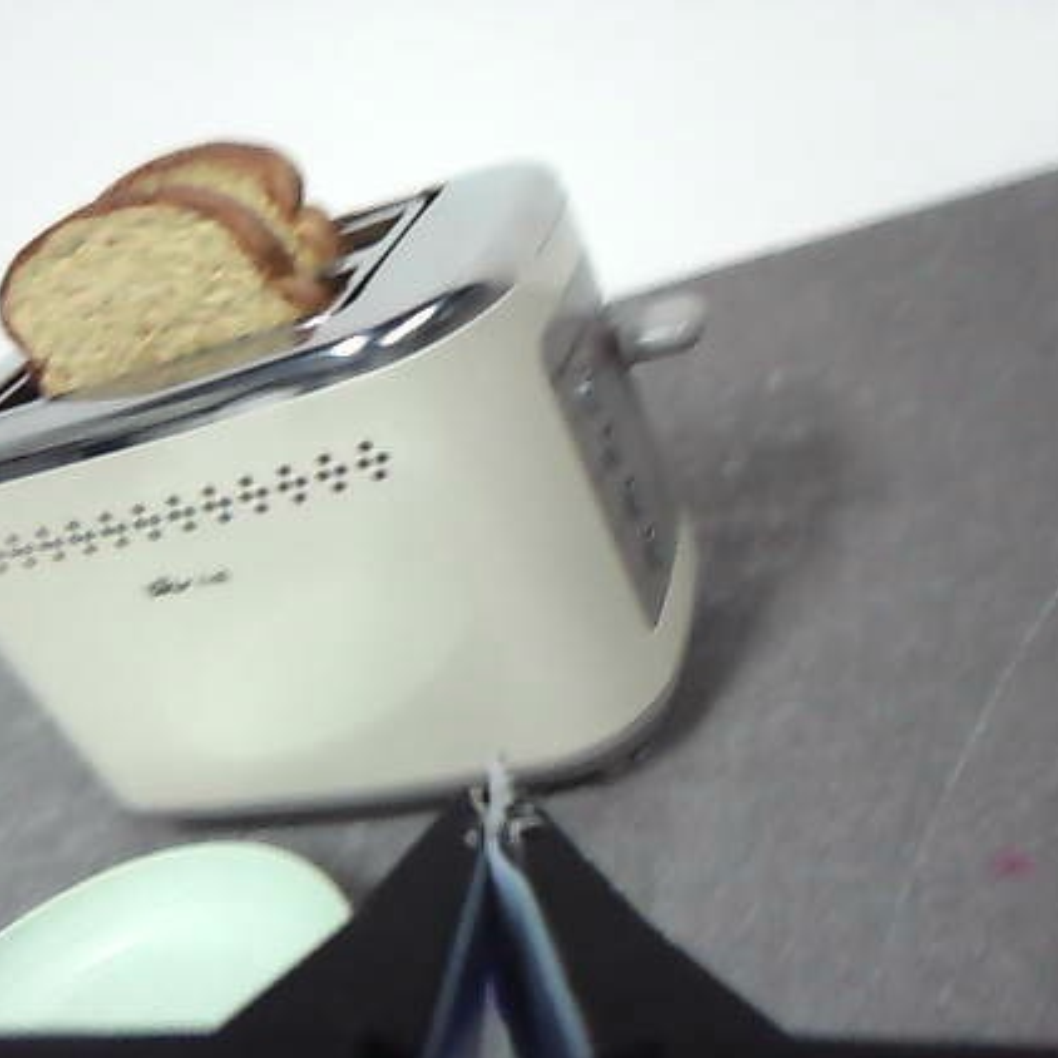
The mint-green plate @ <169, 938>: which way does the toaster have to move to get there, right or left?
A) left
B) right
A
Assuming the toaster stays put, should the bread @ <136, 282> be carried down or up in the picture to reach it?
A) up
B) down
B
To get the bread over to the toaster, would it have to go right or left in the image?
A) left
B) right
B
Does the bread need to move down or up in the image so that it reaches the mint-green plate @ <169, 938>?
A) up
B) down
B
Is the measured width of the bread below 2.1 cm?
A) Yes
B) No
B
